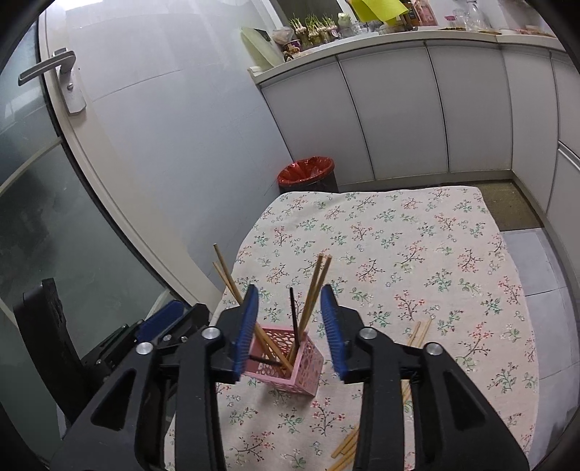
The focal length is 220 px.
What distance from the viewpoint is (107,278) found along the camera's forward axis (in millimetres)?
281

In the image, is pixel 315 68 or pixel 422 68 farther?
pixel 315 68

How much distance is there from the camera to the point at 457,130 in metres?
0.70

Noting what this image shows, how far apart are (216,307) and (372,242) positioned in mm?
376

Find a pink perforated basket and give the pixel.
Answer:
(290, 359)

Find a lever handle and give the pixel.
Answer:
[47, 67]

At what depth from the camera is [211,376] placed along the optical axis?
61 mm

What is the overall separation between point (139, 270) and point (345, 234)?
43.6cm

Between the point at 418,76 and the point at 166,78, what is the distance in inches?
36.45

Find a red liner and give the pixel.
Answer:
(306, 172)

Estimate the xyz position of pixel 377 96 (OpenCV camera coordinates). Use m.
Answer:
(0.371, -0.592, 0.756)

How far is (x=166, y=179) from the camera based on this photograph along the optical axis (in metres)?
0.51

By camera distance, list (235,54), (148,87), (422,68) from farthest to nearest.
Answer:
1. (235,54)
2. (422,68)
3. (148,87)

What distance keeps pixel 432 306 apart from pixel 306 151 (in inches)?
37.45

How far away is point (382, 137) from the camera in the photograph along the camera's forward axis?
87.8 cm

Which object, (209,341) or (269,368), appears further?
(269,368)

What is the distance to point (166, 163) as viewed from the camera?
0.51 m

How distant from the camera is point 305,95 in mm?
859

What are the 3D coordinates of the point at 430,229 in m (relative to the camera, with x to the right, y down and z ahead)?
(0.290, -0.016, 0.399)

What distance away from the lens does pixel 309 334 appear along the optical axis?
348 mm
